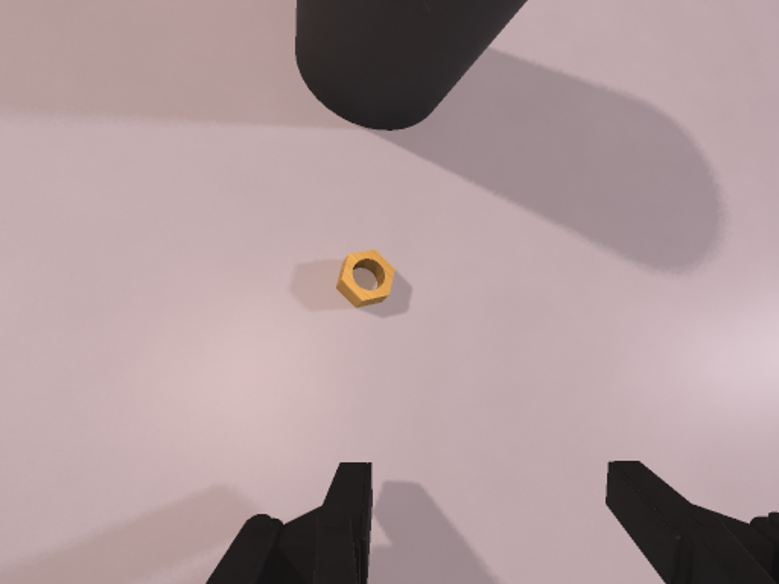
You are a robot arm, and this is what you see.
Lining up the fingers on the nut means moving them 31 mm left and 52 mm up.
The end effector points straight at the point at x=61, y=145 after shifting 125 mm left and 91 mm up.
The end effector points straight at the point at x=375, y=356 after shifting 31 mm left and 25 mm up.
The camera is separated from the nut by 162 mm.
